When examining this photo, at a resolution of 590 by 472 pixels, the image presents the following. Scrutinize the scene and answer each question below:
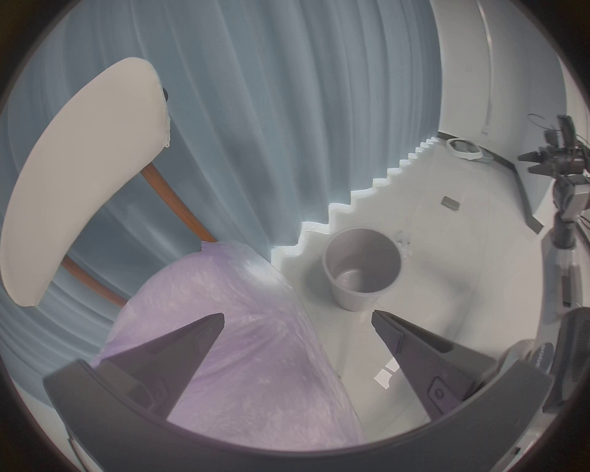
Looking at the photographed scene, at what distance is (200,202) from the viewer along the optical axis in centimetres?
44.1

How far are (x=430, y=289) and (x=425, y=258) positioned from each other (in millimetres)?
151

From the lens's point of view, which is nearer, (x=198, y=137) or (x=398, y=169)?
(x=198, y=137)

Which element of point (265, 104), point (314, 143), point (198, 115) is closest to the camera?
point (198, 115)

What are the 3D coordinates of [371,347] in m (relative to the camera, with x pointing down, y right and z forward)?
(0.381, 0.263, 0.451)

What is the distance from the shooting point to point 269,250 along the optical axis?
77.1cm

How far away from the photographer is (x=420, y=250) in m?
0.626

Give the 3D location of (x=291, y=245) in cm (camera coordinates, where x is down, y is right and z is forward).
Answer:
(4.6, -2.0, 80.0)

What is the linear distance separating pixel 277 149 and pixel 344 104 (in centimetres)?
34.0

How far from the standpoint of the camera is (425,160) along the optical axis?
109.4cm

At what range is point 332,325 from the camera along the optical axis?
0.542 metres

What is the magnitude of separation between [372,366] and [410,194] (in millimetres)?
986

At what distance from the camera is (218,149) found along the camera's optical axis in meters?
0.418

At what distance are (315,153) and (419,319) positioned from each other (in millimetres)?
732

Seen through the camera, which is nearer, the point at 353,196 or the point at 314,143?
the point at 314,143

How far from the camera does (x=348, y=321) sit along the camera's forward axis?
0.537 m

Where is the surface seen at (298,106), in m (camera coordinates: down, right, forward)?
(-0.424, 0.009, 0.428)

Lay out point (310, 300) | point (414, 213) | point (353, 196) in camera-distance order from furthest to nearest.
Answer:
point (353, 196), point (414, 213), point (310, 300)

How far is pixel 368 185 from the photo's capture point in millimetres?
958

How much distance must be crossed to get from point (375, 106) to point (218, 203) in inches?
33.61

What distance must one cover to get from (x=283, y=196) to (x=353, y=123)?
527 mm

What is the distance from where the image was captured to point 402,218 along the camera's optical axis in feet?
2.542

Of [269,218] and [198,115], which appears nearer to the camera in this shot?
[198,115]
